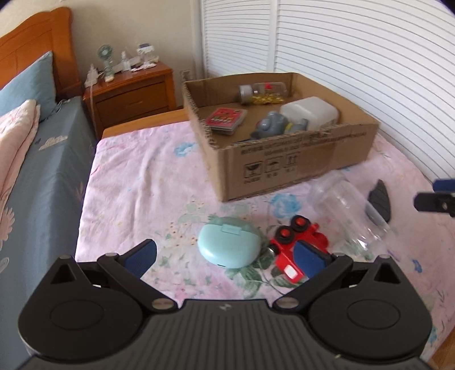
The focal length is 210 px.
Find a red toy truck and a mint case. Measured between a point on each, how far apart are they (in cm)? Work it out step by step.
Red toy truck: at (285, 252), depth ≈ 17.3 cm
Mint case: at (229, 246), depth ≈ 18.8 cm
Gap across the image ≈ 4.8 cm
Depth gap = 18.8 - 17.3 = 1.5 cm
Total distance = √(gap across the image² + depth gap²) = √(4.8² + 1.5²) = 5.0 cm
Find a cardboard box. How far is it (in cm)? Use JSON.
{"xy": [298, 168], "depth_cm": 24.5}
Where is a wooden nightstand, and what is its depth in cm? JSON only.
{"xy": [133, 91], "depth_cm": 91.8}
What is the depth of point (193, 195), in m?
0.259
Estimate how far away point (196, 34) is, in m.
1.171
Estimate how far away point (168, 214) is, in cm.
23.9
